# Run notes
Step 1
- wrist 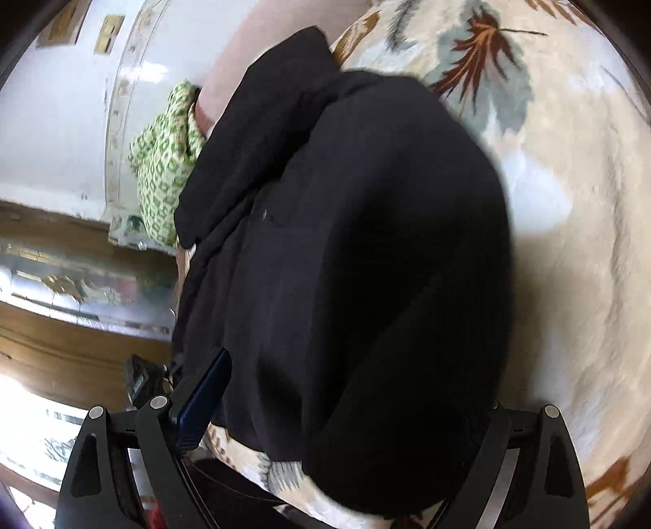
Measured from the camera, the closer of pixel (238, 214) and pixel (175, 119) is pixel (238, 214).
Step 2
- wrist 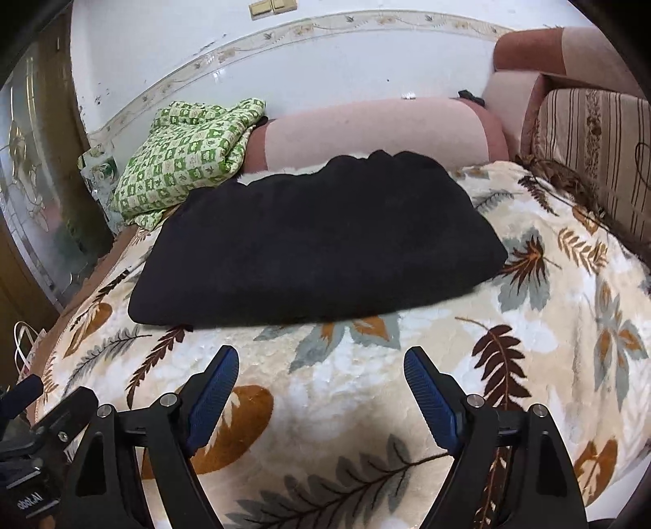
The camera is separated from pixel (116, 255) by 576 millimetres.
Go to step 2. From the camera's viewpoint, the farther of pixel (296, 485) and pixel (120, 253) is pixel (120, 253).
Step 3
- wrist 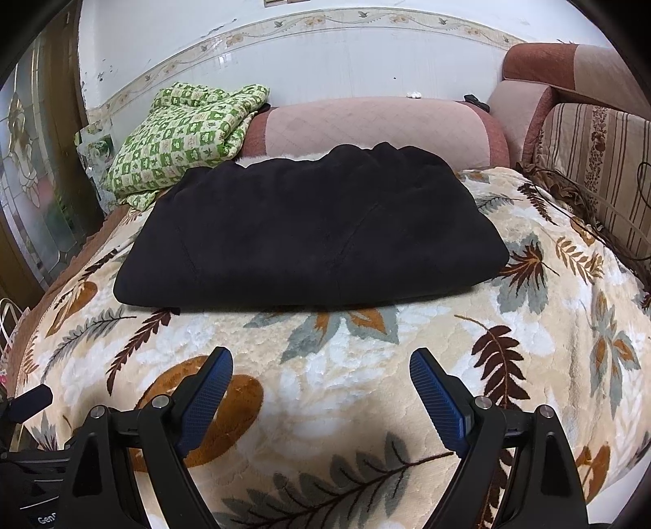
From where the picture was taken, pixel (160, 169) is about 533 millimetres away.
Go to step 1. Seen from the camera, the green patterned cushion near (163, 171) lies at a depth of 541 millimetres.
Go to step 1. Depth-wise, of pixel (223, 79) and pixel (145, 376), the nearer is pixel (145, 376).
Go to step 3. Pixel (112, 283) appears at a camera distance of 331 millimetres.
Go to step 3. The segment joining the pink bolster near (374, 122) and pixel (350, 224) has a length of 486 millimetres.
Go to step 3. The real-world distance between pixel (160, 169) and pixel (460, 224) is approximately 706 millimetres.
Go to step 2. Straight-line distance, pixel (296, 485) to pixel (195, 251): 256 millimetres.
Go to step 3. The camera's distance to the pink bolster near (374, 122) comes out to 538 millimetres.
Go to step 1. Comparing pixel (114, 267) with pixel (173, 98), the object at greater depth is pixel (114, 267).
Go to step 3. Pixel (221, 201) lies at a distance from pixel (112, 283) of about 287 millimetres.
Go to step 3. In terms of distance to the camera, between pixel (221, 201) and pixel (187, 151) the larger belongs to pixel (187, 151).
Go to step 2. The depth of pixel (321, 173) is 324 millimetres.
